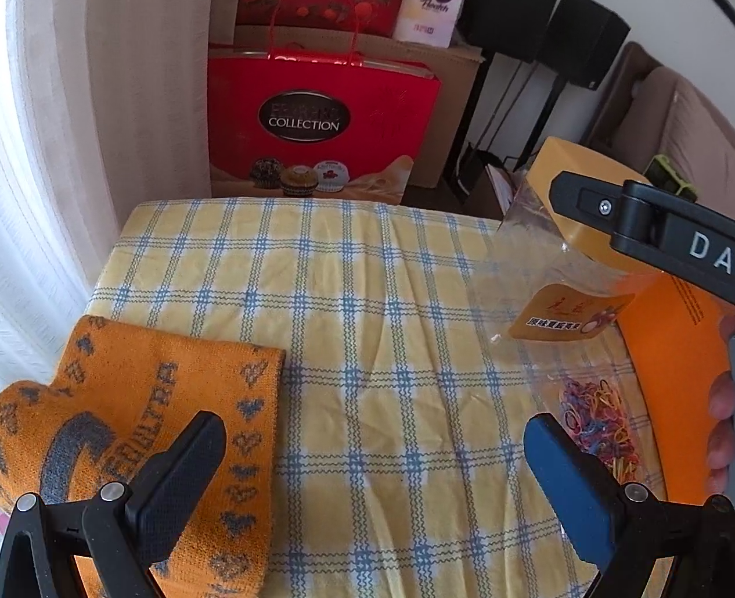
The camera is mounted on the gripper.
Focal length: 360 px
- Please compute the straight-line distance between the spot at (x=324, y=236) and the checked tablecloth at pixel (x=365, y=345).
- about 88mm
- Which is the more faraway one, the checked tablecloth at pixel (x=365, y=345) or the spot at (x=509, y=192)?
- the spot at (x=509, y=192)
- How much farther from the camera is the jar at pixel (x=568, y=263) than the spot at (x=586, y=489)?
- about 83mm
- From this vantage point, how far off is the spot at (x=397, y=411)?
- about 180mm
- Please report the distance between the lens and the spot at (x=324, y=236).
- about 247mm
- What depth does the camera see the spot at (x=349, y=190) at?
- about 521mm
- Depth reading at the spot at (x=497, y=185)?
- about 590mm
